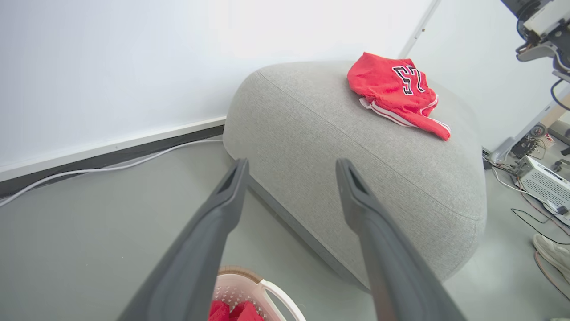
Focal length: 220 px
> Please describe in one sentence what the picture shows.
The picture shows two dark gripper fingers in front of a rounded grey upholstered seat with a red numbered garment on top, with a basket holding red fabric below and cables and equipment on the floor to the right.
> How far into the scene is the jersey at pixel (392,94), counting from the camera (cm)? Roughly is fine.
38 centimetres
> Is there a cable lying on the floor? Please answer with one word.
Yes
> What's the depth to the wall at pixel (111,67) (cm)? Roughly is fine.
38 centimetres
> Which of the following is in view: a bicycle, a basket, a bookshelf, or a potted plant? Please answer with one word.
Basket
